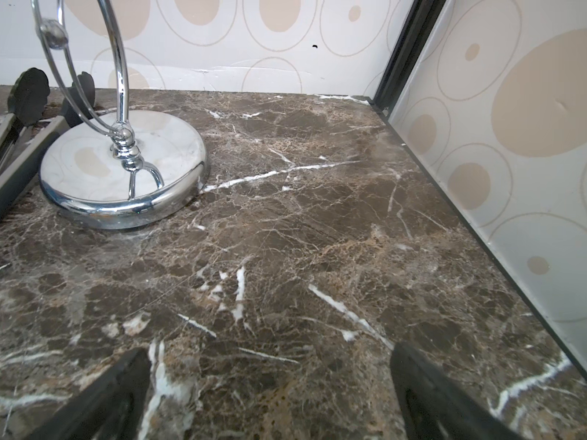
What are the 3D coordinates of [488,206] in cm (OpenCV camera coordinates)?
(23.9, -1.5, 33.1)

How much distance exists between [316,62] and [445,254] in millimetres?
330

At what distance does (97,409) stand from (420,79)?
510 millimetres

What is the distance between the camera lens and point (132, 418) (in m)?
0.081

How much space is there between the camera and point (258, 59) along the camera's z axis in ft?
1.248

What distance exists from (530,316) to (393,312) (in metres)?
0.116

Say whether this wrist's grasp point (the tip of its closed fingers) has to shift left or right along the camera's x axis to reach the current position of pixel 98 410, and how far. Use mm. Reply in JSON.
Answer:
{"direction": "left", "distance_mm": 46}

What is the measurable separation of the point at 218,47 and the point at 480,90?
1.166ft

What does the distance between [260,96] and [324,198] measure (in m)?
0.206

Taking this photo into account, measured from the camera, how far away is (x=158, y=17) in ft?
1.029

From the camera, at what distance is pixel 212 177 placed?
0.815 ft

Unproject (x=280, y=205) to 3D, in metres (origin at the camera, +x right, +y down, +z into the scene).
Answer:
(-0.013, -0.013, 0.242)

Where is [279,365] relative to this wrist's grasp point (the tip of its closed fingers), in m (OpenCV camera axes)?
(-0.001, 0.037, 0.063)

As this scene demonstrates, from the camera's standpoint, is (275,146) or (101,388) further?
(275,146)

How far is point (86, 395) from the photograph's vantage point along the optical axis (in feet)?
0.209

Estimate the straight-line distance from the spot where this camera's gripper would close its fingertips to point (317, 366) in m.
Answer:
0.082

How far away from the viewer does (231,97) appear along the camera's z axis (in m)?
0.355

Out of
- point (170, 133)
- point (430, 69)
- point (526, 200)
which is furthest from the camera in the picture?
point (430, 69)

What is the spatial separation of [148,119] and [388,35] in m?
0.382

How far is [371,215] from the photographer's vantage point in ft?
0.841

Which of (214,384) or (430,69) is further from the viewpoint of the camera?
(430,69)

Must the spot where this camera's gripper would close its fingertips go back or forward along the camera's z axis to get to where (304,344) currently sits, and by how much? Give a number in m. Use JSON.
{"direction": "forward", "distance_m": 0.074}

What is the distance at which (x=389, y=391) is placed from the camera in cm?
16.4

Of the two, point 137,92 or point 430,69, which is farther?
point 430,69

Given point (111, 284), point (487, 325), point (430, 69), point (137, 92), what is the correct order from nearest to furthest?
point (111, 284), point (487, 325), point (137, 92), point (430, 69)

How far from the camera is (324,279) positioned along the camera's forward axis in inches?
7.96

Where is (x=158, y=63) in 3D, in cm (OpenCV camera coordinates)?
(-20.3, -21.9, 34.9)
